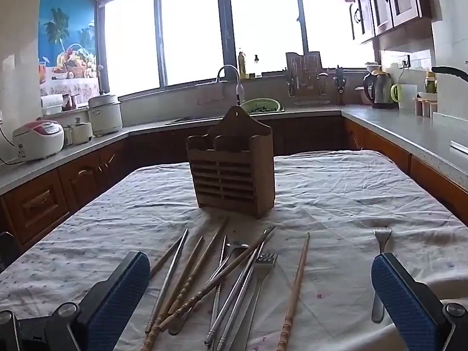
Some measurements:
<question>What distance separates the cloth-covered table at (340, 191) from the kettle at (378, 89), in cm?</question>
<answer>~128.4 centimeters.</answer>
<question>Is the wooden slatted utensil holder's width bigger than 6.9 centimeters? Write 1 for yes and 0 for no.</question>
<answer>1</answer>
<question>From the camera's point of view, which is nearer: the wooden slatted utensil holder or the fork?</question>
<answer>The fork.</answer>
<question>Can you tell how far the kettle is from the camera, in cm?</question>
<answer>~149.7 centimeters.</answer>
